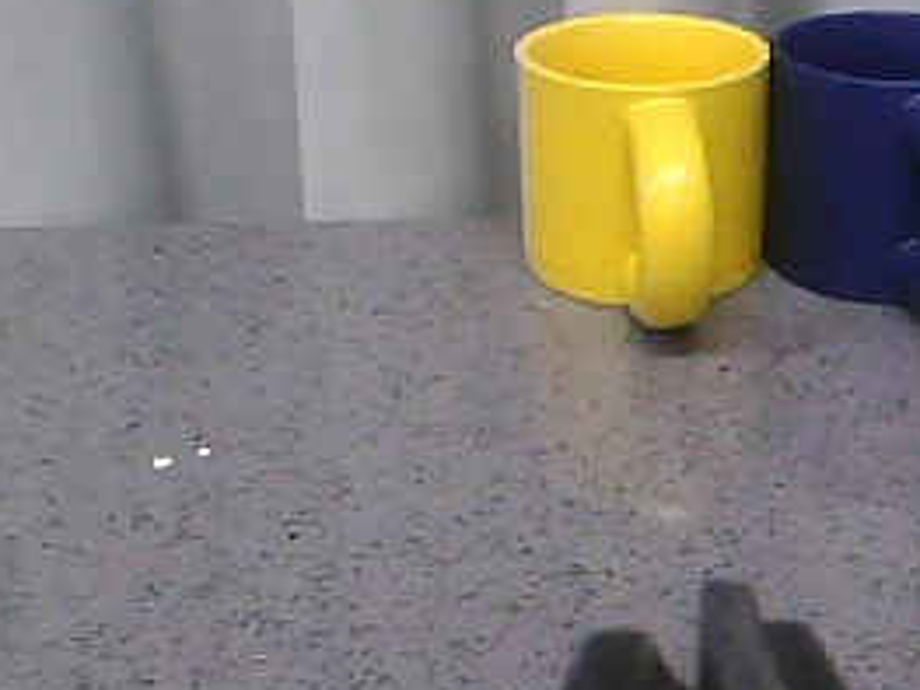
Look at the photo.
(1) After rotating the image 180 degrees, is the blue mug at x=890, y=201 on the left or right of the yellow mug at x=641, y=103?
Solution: left
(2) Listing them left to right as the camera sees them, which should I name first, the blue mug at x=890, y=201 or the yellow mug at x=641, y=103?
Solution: the yellow mug
